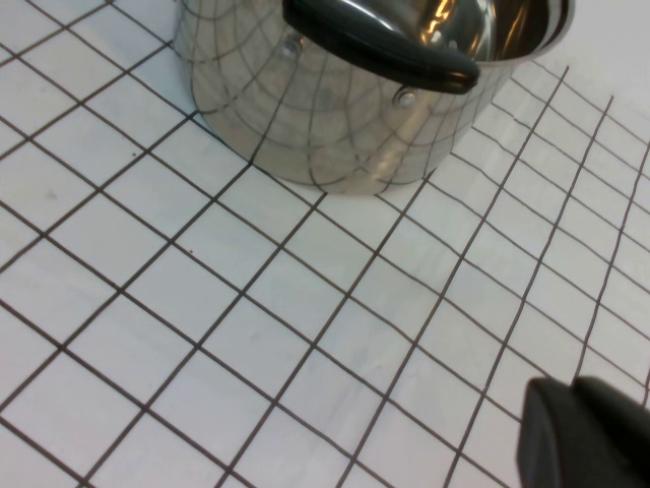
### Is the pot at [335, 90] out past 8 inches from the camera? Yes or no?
Yes

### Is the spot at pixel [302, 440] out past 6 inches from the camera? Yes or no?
Yes

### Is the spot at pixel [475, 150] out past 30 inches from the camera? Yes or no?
No

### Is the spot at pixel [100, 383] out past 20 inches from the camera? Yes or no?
No

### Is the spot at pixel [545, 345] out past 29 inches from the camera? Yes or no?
No

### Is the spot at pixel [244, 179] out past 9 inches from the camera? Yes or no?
Yes

